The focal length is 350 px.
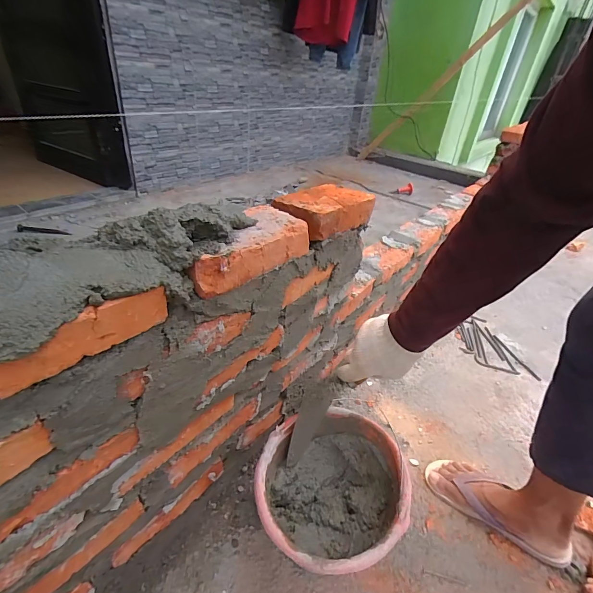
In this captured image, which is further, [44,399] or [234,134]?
[234,134]

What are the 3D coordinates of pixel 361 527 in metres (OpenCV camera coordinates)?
(0.098, 0.351, 0.528)

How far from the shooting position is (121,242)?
13.21 inches

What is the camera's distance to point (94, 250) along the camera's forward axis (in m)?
0.323

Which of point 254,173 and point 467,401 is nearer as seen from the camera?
point 467,401

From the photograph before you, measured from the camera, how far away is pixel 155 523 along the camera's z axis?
0.512 m

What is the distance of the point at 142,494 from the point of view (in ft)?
1.520

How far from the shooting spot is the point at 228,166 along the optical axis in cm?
213.4

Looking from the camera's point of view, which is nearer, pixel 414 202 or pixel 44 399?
pixel 44 399

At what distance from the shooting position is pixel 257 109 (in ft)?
7.045

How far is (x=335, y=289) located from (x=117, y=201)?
1450mm

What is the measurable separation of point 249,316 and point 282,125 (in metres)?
2.236

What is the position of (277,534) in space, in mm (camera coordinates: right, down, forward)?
(-25, 316, 462)

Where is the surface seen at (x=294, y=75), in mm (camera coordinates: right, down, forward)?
(-14, -1434, 2250)

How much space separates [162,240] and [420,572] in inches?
26.01

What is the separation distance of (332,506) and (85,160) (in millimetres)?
1882

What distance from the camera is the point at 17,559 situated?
13.34 inches

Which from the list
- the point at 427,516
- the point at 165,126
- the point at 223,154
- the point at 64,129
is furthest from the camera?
the point at 223,154

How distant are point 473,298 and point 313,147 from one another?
2566 mm

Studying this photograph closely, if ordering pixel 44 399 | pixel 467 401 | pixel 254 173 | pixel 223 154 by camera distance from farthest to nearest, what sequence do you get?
pixel 254 173 → pixel 223 154 → pixel 467 401 → pixel 44 399

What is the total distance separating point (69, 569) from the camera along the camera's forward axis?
16.27 inches

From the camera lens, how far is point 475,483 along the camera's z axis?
2.204ft

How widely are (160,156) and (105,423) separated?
5.722ft
